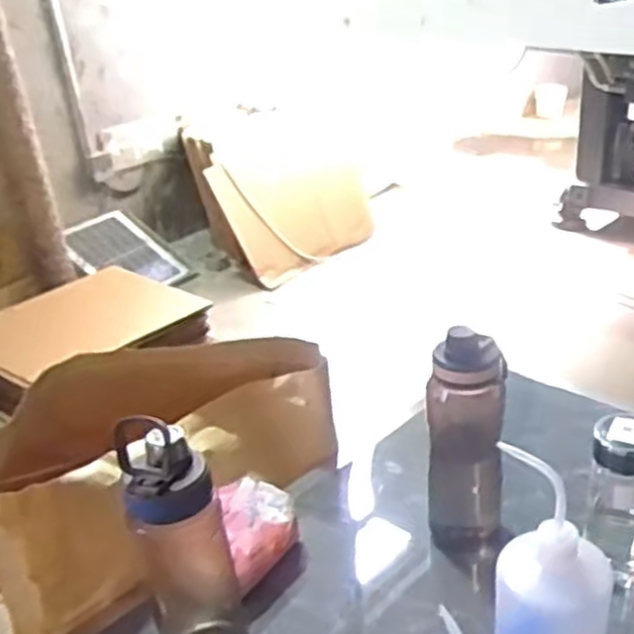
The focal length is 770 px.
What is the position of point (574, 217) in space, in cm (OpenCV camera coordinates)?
(91.9, -35.4, 269.5)

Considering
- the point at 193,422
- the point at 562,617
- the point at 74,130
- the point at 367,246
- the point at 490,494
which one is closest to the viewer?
the point at 562,617

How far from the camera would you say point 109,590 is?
76.8 centimetres

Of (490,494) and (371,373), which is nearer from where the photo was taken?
(490,494)

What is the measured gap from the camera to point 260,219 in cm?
242.8

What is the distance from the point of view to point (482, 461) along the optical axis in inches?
28.68

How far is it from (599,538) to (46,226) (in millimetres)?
1666

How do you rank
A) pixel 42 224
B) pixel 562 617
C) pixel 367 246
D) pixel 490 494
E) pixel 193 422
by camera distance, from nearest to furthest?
pixel 562 617 → pixel 490 494 → pixel 193 422 → pixel 42 224 → pixel 367 246

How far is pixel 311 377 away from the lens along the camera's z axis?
938mm

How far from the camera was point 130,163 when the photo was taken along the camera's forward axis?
2491 mm

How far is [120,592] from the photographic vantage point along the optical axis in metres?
0.774

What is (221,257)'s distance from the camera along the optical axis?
98.16 inches

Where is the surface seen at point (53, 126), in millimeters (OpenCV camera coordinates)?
(-689, -498, 2245)

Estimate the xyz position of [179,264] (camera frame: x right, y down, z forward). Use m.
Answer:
(-0.403, -0.147, 2.425)

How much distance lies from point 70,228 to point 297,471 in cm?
152.7

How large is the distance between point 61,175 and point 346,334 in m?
0.876

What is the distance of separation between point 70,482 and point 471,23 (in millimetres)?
1807

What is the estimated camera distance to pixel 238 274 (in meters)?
2.388

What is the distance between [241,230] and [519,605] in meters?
1.927

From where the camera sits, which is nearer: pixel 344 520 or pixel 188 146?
pixel 344 520

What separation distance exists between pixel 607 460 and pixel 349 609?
292 millimetres

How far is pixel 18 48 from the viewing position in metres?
2.203
